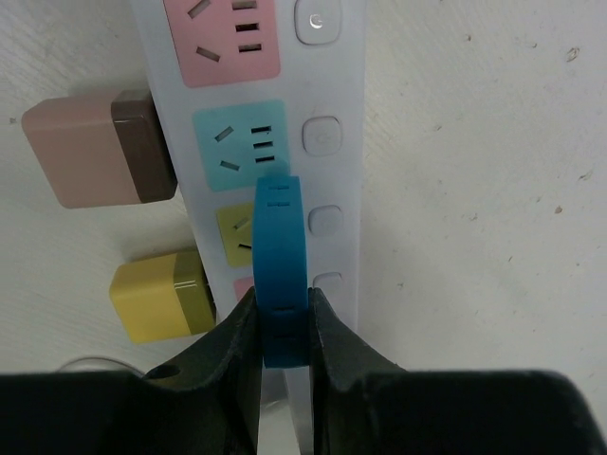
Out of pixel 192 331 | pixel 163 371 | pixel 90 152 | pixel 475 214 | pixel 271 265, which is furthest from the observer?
pixel 475 214

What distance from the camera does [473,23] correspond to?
0.593 feet

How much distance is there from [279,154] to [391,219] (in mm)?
108

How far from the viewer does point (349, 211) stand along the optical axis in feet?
0.551

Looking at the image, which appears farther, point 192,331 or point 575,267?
point 575,267

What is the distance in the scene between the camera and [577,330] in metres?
0.354

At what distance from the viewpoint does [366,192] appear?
0.713 ft

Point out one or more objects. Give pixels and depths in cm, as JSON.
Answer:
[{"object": "blue rectangular plug", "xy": [281, 238], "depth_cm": 11.5}]

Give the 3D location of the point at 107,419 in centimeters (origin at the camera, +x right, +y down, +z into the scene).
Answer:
(-1.7, 1.6, 3.1)

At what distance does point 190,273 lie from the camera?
18.8 cm

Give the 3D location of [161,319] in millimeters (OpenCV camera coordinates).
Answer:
(-77, 46, 191)

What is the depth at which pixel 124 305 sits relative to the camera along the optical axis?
18.3 cm

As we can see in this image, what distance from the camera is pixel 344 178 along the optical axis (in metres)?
0.159

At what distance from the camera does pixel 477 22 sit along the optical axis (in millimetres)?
181

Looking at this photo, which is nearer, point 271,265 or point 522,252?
point 271,265

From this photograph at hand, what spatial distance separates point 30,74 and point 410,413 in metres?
0.189

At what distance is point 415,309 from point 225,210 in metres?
0.186

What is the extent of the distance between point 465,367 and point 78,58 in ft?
1.196
